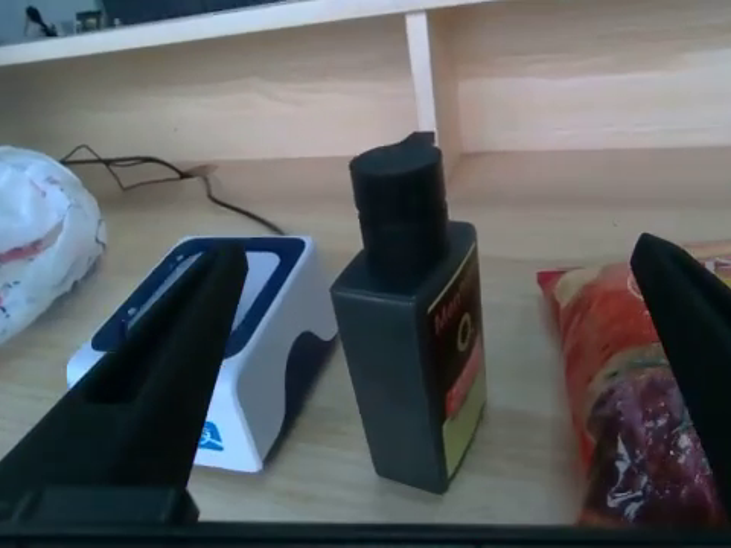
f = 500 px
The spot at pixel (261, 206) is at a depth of 51.9 cm.
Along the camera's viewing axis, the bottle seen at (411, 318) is 15.6 cm out.
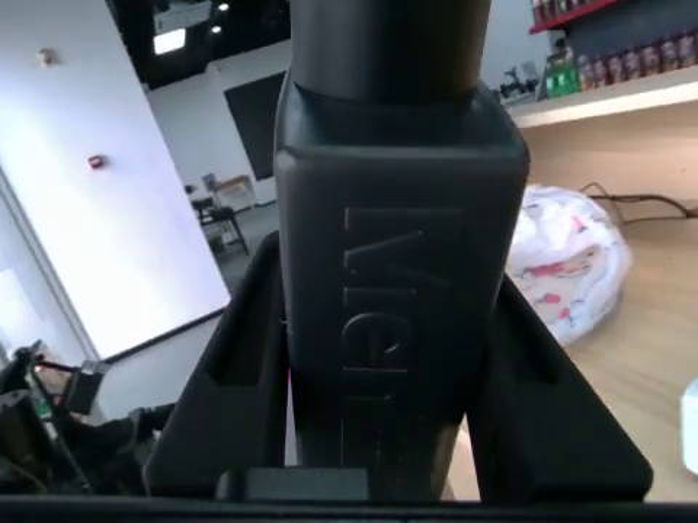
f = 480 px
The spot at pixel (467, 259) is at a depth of 7.1 cm.
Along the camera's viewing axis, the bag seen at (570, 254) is 58.5 cm out.
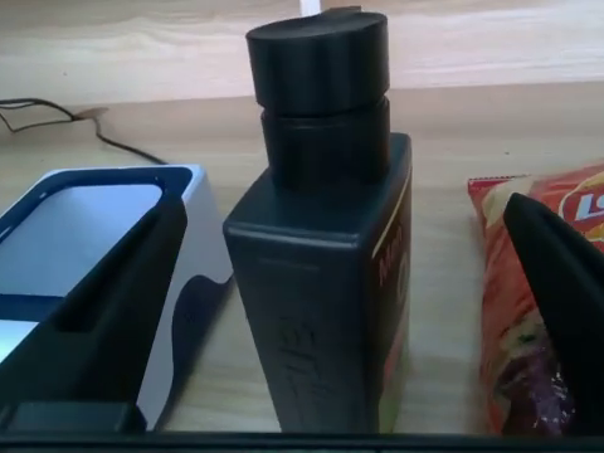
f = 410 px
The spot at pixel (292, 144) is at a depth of 8.6 cm.
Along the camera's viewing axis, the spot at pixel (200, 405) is 16.5 cm out.
